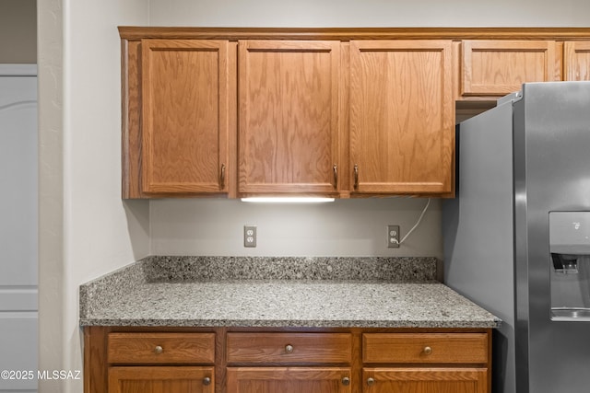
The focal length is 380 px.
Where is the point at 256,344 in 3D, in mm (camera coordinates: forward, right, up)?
(1451, -147, -569)

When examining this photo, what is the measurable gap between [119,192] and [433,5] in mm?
1946

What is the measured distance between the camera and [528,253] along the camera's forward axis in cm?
130

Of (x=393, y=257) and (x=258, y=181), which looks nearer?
(x=258, y=181)

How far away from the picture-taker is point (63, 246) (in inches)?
52.5

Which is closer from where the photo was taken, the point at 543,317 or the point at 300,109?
the point at 543,317

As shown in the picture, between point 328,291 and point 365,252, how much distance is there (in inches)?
15.2

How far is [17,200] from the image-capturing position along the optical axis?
7.11 feet

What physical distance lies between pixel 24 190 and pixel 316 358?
1.90 m

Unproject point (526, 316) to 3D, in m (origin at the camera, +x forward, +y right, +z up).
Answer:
(1.31, 0.80, -0.41)

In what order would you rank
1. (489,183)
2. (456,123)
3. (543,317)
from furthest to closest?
1. (456,123)
2. (489,183)
3. (543,317)

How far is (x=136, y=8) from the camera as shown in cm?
198

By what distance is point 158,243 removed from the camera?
2.14 m

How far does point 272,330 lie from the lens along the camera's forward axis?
1454 mm

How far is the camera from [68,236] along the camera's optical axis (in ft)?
4.42

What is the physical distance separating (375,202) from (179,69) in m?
1.23

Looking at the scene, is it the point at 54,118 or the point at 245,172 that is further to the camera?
the point at 245,172

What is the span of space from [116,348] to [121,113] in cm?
104

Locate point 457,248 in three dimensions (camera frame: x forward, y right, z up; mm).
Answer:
(1869, 803, -255)

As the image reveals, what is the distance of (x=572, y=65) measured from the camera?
1779mm

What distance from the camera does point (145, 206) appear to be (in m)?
2.10

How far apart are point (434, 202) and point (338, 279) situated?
691 millimetres

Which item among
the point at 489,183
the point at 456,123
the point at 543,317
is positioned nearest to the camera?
the point at 543,317
